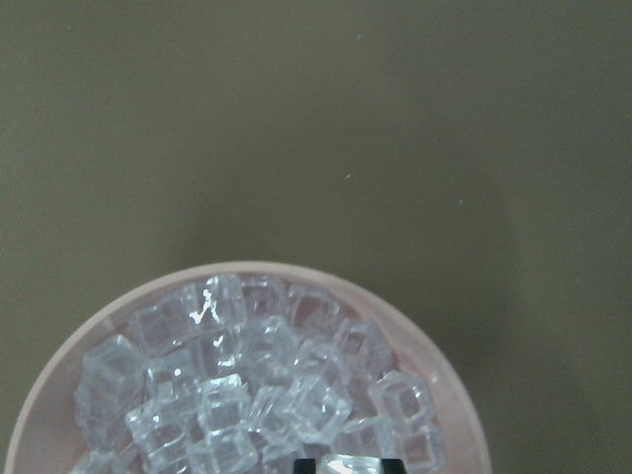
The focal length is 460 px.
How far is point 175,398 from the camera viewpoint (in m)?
0.216

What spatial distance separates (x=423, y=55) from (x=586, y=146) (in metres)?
0.111

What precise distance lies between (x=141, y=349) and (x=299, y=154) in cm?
13.7

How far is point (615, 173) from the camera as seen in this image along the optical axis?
0.898ft

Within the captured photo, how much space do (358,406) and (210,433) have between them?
7.2 cm

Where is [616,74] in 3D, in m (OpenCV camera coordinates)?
(0.177, -0.098, 0.270)

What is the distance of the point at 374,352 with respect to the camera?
22.6 centimetres

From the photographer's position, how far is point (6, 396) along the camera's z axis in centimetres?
28.0

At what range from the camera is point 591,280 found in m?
0.278

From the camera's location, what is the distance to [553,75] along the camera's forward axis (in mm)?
270

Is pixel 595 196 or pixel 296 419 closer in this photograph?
pixel 296 419

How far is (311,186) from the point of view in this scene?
274 mm

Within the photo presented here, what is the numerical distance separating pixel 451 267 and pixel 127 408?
191mm

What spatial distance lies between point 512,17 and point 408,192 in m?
0.118

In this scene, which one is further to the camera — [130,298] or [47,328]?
[47,328]

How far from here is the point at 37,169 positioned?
27.2 centimetres

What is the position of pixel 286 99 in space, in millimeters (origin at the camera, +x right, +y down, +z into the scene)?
(-17, -83, 271)

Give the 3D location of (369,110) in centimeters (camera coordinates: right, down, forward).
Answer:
(3.1, -7.6, 27.1)

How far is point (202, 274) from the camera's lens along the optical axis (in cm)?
21.0

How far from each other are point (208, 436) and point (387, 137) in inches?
7.40

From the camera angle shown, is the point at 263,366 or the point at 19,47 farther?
the point at 19,47
